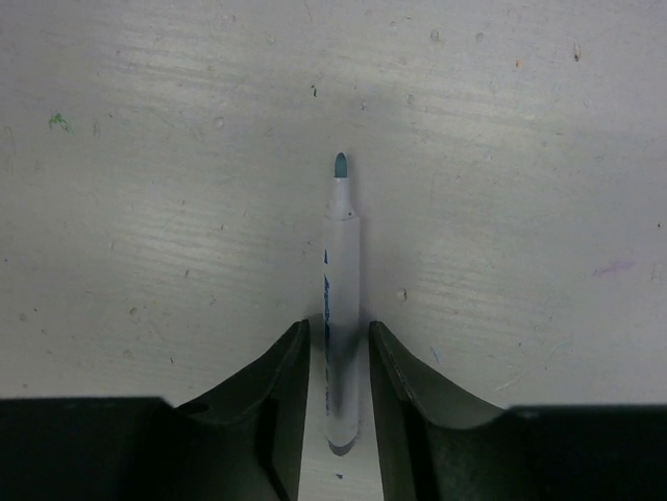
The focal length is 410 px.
**Question:** Depth reading at the pen at (341, 272), in inches?
**Answer:** 5.5 in

**Question:** Work out how far the pen at (341, 272) is from the point at (30, 40). (Unit: inches)
**Answer:** 4.9 in

**Question:** Need to know the nearer one: the point at (312, 388) or the point at (614, 161).
**Answer:** The point at (614, 161)

**Question:** If I drew a straight line from the point at (312, 388) to the point at (122, 99), how long would it be, in inches?
**Answer:** 4.8 in

**Question:** Between the point at (474, 293) and the point at (304, 368), what's the distance, in inches?
**Answer:** 2.6 in

**Question:** Does the point at (304, 368) lie beyond 10 in of the camera? Answer yes or no.
**Answer:** No

**Question:** Depth to the point at (251, 170), please. (Unit: inches)
**Answer:** 5.4 in

